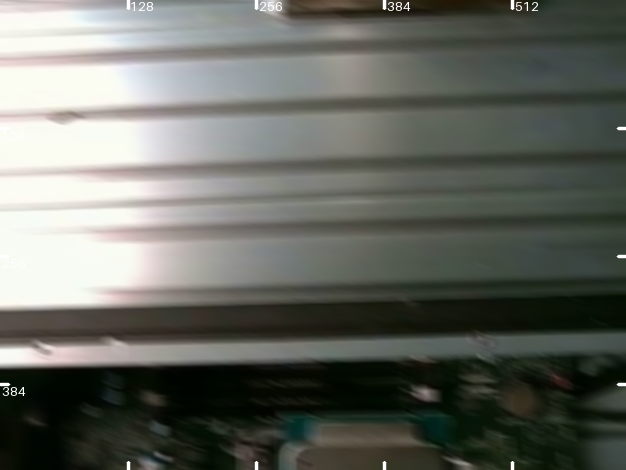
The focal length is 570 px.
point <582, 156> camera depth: 35.8 centimeters
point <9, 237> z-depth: 37.0 centimeters
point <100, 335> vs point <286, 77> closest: Point <100, 335>
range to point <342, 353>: 17.4 centimeters
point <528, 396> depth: 30.4 centimeters
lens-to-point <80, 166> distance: 37.4 centimeters
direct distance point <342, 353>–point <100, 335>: 7.7 centimeters
